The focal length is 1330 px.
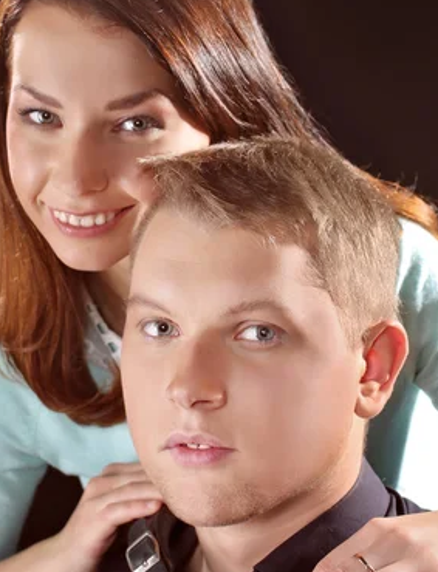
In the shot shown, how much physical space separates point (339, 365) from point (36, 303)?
40cm

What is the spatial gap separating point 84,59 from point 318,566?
48cm

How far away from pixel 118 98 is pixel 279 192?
0.21 m

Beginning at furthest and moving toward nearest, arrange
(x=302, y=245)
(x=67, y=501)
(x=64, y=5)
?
(x=67, y=501)
(x=64, y=5)
(x=302, y=245)

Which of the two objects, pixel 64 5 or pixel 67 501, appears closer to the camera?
pixel 64 5

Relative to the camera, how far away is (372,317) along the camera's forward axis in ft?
3.39

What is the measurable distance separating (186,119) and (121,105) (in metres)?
0.06

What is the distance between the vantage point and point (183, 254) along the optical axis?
98 cm

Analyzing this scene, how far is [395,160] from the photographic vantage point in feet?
4.09

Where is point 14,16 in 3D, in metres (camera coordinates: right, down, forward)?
(-0.19, -0.24, 1.22)

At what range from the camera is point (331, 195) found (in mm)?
1037

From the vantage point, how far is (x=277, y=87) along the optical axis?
3.98 ft

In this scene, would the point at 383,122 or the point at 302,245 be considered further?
the point at 383,122

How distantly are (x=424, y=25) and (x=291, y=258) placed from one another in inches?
13.9

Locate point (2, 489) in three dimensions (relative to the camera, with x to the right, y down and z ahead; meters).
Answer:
(-0.22, 0.21, 1.37)

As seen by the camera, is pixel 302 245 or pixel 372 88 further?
pixel 372 88

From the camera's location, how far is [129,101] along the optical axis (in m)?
1.14

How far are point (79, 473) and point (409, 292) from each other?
401 mm

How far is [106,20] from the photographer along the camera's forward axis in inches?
45.1

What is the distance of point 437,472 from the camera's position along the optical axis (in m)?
1.22

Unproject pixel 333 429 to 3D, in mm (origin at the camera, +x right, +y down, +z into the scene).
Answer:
(86, 108, 998)

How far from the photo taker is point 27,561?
125 centimetres

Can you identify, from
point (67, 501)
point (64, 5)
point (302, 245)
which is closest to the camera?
point (302, 245)
